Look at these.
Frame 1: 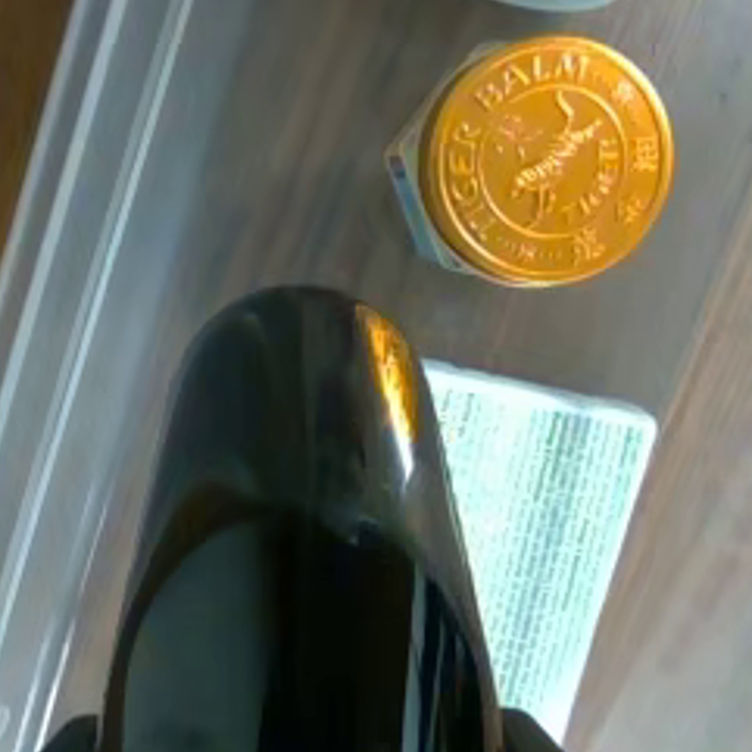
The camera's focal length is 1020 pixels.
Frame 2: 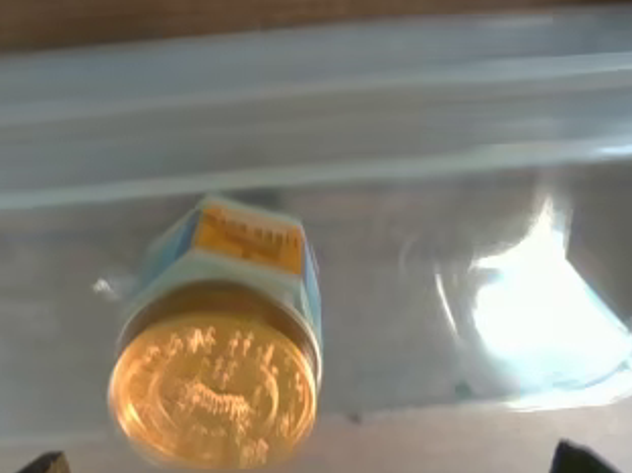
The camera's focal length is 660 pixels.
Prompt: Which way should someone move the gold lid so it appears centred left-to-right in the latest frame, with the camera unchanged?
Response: right

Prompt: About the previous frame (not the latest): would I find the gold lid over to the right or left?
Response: right

